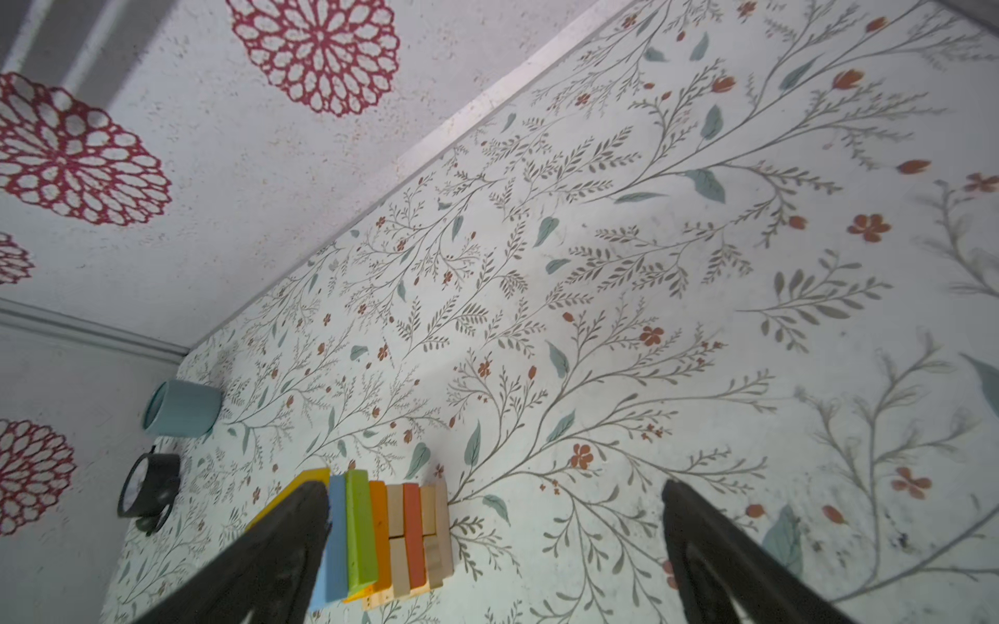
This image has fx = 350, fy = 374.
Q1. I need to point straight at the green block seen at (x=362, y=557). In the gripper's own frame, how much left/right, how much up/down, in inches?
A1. Left: 3.0 inches, then down: 4.9 inches.

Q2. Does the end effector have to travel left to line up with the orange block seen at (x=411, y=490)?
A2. Yes.

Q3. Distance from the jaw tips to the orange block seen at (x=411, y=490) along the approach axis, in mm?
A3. 109 millimetres.

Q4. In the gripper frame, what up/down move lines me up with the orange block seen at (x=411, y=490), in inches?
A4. Down: 5.6 inches.

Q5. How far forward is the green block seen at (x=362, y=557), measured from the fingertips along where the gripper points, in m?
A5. 0.057 metres.

